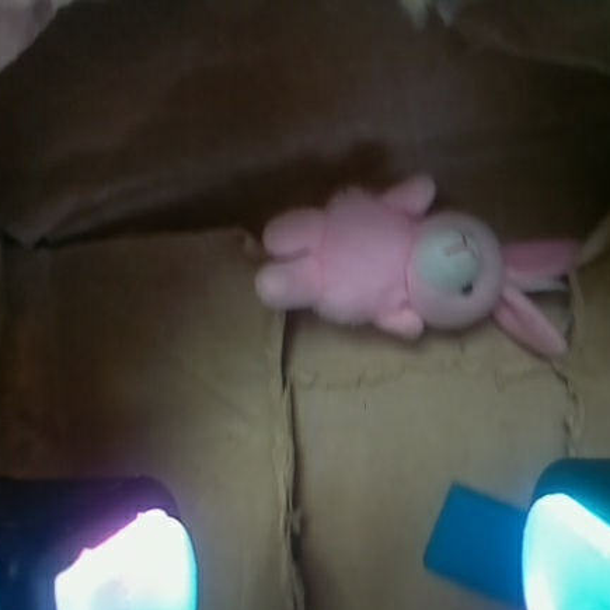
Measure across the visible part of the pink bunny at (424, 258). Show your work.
Physical size ~ 10.1 cm
Edge pixels: (264, 236), (561, 277)
Size in the image = sqrt((561 - 264)**2 + (277 - 236)**2) = 300 px
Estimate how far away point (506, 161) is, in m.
0.160
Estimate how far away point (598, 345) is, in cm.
16.3
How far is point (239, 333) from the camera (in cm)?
17.5
